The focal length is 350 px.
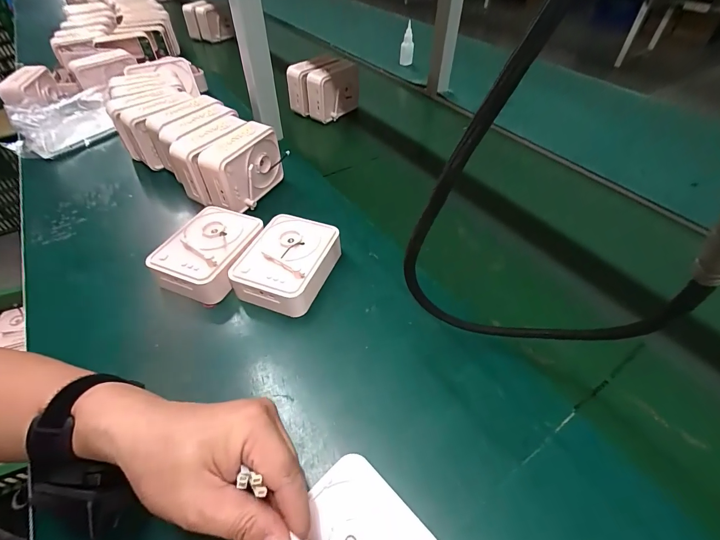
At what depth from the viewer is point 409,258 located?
261 mm

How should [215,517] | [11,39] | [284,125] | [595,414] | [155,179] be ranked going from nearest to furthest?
[215,517]
[595,414]
[155,179]
[284,125]
[11,39]

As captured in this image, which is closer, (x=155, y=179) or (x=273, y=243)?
(x=273, y=243)

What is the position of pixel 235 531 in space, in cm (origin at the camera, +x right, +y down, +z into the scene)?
(-6.8, 14.4, 19.5)

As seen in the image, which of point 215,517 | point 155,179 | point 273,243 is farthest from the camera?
point 155,179

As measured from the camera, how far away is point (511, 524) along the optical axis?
0.925 ft

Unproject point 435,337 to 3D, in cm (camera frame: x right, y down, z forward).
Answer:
(8.3, 7.4, 38.9)

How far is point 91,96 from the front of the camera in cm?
70.2

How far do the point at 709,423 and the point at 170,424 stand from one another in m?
0.477

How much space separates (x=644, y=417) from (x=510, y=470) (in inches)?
6.21

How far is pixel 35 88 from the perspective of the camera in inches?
27.48

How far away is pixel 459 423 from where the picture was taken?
1.095ft

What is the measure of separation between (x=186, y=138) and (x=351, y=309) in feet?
1.137

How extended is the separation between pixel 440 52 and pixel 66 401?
88.0 cm

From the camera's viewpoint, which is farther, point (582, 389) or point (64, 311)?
point (64, 311)

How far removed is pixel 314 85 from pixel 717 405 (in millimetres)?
765

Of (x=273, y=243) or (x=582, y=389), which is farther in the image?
(x=273, y=243)

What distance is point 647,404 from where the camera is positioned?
358 millimetres

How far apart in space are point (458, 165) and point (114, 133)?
30.21 inches

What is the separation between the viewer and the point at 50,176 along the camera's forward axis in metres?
0.652

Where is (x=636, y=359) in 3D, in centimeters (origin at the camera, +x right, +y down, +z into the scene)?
(30.0, 9.7, 38.5)

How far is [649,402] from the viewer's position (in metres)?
0.359

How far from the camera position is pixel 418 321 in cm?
40.4
